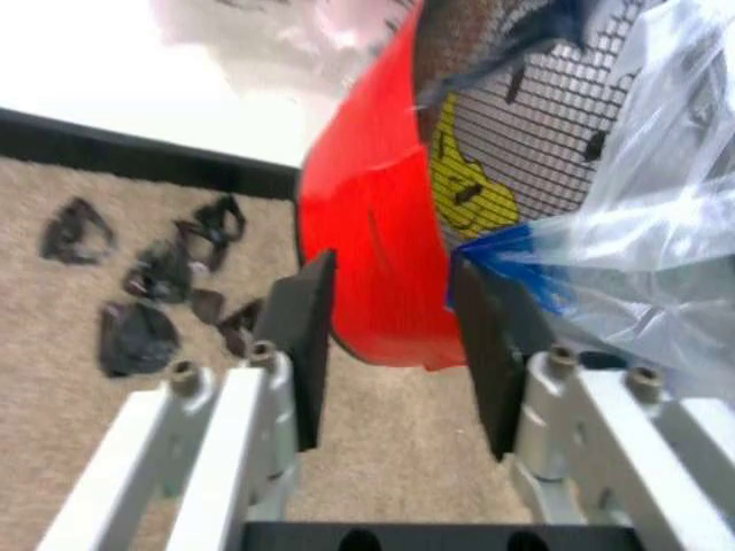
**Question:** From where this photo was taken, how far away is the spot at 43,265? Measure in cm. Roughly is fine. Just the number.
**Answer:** 37

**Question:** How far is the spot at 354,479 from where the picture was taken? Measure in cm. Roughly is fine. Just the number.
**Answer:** 45

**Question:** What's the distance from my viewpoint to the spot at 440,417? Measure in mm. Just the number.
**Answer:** 550

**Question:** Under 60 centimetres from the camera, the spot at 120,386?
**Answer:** yes

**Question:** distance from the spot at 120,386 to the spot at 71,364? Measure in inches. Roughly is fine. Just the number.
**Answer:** 2

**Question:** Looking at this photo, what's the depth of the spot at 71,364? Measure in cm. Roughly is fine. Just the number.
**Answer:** 35

